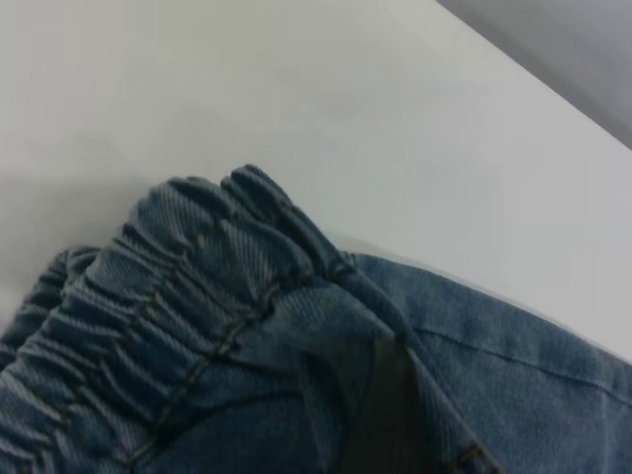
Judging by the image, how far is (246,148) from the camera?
21.6 centimetres

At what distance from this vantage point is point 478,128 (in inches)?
10.64

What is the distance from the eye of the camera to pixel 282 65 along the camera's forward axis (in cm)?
23.1

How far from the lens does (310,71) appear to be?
237mm

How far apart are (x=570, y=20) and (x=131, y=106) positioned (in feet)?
0.695

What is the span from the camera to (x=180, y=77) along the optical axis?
21.0cm

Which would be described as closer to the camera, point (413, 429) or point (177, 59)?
point (413, 429)

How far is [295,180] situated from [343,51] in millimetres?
62

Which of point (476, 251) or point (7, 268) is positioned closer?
point (7, 268)

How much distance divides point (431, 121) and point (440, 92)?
1.7cm

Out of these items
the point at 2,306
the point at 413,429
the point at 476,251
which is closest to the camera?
the point at 413,429

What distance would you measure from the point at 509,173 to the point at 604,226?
0.202 ft

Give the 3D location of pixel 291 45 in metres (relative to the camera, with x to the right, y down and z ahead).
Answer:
(-0.012, -0.077, 0.235)

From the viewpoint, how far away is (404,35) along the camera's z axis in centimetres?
26.4

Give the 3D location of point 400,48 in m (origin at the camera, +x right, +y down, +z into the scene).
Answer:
(0.033, -0.084, 0.261)

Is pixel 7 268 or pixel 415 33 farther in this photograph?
pixel 415 33

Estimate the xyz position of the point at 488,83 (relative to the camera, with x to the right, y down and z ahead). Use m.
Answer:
(0.076, -0.074, 0.280)

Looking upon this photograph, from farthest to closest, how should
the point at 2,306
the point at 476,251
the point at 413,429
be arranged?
the point at 476,251 > the point at 2,306 > the point at 413,429

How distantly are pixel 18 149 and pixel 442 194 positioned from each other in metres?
0.158

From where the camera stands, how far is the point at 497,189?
26.8 cm

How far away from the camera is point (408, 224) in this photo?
0.241 meters

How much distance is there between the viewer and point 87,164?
0.617 ft

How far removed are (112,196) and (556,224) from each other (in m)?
0.195
